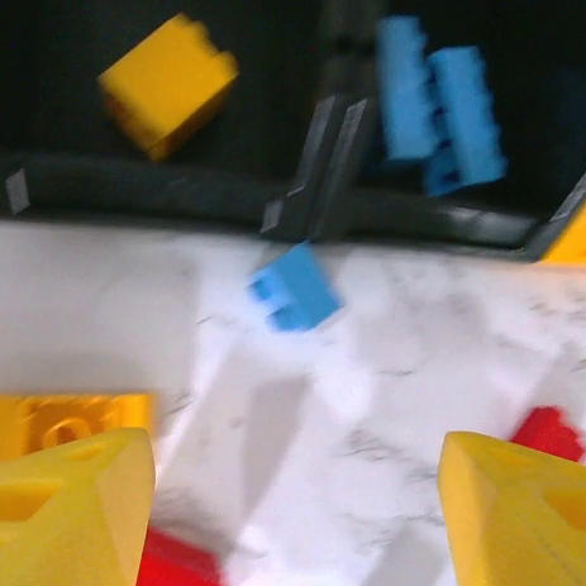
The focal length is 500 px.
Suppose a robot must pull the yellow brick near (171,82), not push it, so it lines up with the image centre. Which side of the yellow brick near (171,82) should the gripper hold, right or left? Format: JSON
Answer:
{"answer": "right"}
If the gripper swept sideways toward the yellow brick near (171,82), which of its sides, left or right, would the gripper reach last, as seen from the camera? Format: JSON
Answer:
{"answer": "left"}
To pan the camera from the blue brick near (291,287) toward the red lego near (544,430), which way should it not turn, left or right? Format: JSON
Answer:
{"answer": "left"}
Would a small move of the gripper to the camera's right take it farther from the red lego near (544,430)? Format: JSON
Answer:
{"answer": "no"}
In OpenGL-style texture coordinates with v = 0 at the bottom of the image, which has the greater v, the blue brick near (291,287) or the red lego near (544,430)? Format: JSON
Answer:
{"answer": "the blue brick"}
